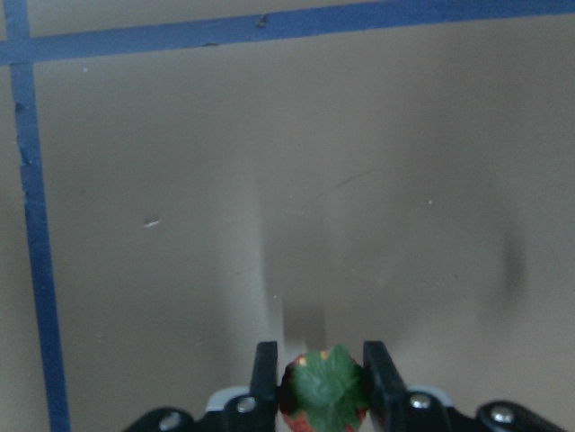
(1) How far is it from the fingertips to the plump red strawberry at pixel (322,395)?
Solution: ~2.6 cm
